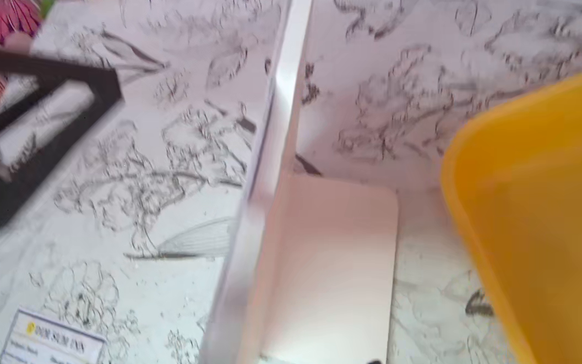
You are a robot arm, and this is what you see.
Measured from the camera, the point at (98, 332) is 35.4 cm away.
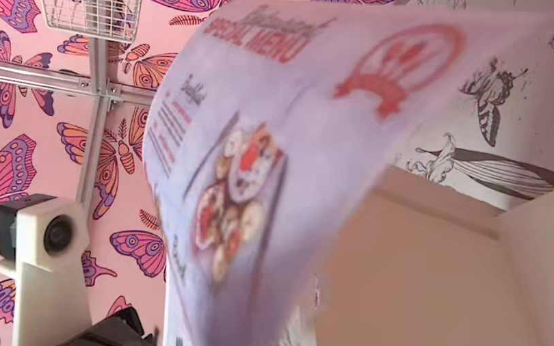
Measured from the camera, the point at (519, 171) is 42.3 cm away.
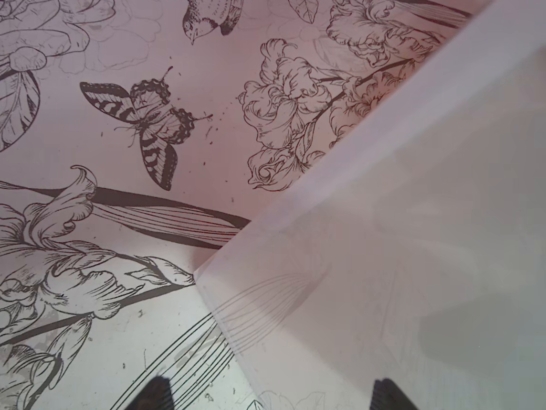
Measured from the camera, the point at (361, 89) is 30.0 cm away.
